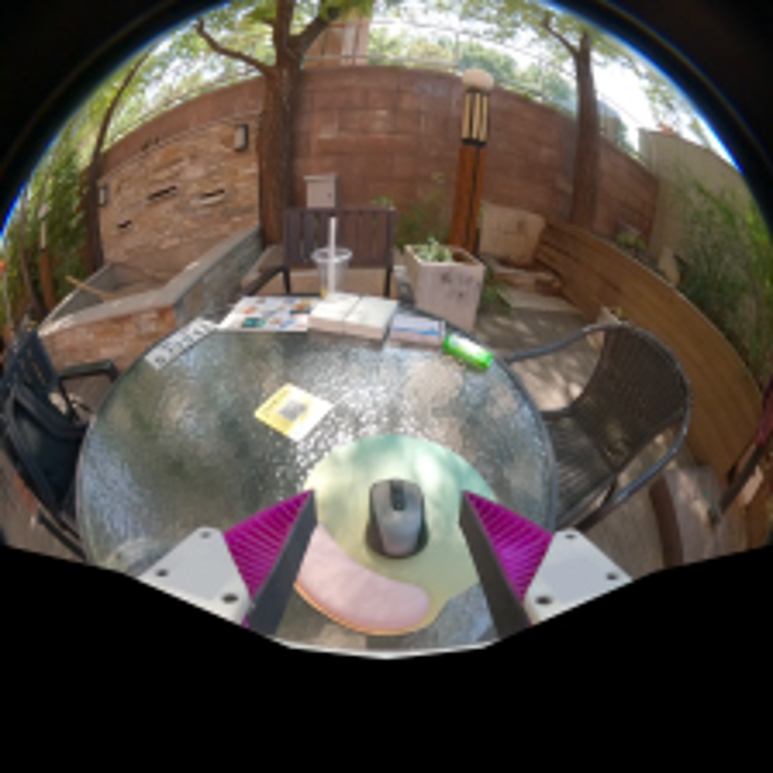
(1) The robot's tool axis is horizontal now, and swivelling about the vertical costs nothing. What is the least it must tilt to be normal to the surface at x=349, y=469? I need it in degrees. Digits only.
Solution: 89
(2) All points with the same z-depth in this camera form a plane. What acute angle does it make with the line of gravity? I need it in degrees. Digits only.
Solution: 41
